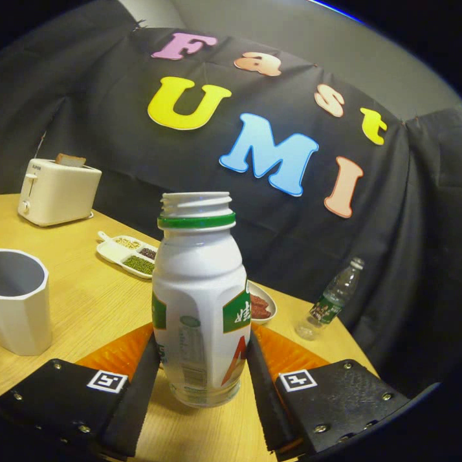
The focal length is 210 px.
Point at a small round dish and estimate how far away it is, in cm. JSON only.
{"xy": [261, 292], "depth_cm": 49.6}
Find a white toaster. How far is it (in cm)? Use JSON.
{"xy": [57, 196], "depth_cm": 44.7}
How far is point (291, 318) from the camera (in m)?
0.483
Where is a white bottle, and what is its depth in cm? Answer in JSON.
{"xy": [201, 305], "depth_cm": 9.3}
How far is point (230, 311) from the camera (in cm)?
9.9
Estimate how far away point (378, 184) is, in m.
0.730
